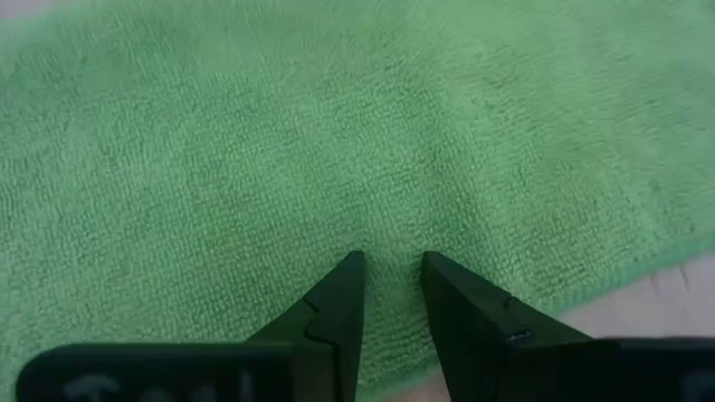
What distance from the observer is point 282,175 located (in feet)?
0.354

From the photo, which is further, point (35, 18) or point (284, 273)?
point (35, 18)

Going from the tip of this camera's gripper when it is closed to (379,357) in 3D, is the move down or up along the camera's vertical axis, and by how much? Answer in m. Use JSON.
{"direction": "down", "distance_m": 0.023}

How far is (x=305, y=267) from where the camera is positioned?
10.3cm

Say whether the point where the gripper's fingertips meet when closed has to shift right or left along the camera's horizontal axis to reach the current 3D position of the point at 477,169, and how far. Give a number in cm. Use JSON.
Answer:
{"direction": "right", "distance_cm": 2.5}

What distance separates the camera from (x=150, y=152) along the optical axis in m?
0.110

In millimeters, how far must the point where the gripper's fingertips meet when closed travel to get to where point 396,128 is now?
41

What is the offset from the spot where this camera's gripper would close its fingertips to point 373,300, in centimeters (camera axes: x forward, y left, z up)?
(-0.8, 0.6, -0.9)

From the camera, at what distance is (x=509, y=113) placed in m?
0.113

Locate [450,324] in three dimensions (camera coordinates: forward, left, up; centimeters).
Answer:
(8.2, -2.1, -2.8)

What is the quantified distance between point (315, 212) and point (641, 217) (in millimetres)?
96

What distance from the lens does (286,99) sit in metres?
0.113

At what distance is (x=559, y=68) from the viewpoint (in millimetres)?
116

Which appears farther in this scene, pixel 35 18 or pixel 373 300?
pixel 35 18

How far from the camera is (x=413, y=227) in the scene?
4.14 inches

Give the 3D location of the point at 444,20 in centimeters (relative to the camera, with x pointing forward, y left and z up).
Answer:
(12.0, -2.8, 6.1)

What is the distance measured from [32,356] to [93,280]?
0.025 m

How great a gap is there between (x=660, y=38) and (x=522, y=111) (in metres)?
0.056

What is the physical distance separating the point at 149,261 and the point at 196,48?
68 mm

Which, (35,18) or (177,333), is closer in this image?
(177,333)

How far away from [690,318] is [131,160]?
17.3 cm

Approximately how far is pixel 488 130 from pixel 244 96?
77 millimetres

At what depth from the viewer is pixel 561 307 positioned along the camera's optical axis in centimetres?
10.2

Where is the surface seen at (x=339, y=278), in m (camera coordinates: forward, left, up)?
(0.084, 0.005, -0.018)

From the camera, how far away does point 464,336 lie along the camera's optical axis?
0.244 feet
